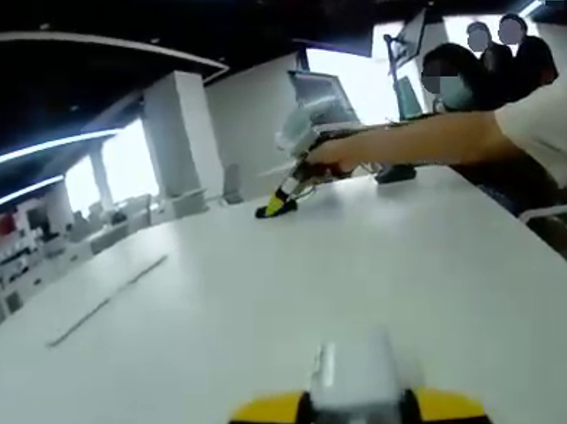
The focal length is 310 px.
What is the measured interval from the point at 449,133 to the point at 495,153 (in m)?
0.084

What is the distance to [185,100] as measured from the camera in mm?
4211

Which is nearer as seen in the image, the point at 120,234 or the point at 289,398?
the point at 289,398

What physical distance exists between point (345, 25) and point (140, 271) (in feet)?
3.481

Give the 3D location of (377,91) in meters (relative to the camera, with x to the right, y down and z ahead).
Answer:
(1.368, -1.928, 4.357)

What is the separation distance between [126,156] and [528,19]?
26.232 ft

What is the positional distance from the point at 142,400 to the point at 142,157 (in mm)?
6364

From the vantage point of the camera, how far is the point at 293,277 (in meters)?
0.297

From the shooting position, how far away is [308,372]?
0.517ft

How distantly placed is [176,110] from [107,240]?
241.8 cm

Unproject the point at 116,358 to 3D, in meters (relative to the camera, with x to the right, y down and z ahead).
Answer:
(-0.169, 0.128, 0.236)

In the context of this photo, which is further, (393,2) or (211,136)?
(211,136)

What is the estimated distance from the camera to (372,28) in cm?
108.7

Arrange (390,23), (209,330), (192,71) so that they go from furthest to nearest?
1. (192,71)
2. (390,23)
3. (209,330)

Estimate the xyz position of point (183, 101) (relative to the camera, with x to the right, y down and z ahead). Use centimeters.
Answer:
(-154.2, -164.9, 418.6)

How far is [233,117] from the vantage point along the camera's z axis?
5319 mm

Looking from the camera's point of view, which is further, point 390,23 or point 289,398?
point 390,23

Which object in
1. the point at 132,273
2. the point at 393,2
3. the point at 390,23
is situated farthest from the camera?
the point at 390,23

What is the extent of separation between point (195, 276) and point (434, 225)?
31.1 centimetres

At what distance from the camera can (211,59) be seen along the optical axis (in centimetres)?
435.0

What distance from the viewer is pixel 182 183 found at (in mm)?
4385

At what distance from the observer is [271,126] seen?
5.109 metres

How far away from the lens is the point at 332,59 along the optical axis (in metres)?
4.505
